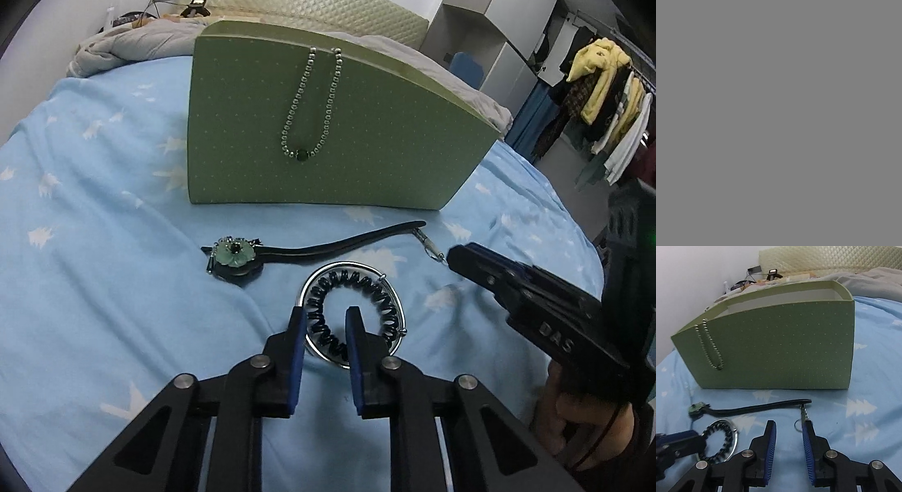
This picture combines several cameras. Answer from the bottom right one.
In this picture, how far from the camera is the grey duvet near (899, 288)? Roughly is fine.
Along the camera's viewing axis, the grey duvet near (899, 288) is 17 inches out.
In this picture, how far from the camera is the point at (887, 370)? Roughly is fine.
Along the camera's viewing axis, the point at (887, 370) is 7 inches out.
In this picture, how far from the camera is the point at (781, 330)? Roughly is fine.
Along the camera's viewing axis, the point at (781, 330) is 6 inches out.
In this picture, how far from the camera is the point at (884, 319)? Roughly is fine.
Along the camera's viewing axis, the point at (884, 319) is 12 inches out.
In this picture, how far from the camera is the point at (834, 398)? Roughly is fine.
Along the camera's viewing axis, the point at (834, 398) is 6 inches out.
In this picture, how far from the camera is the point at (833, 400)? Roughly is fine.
Along the camera's viewing axis, the point at (833, 400) is 6 inches out.
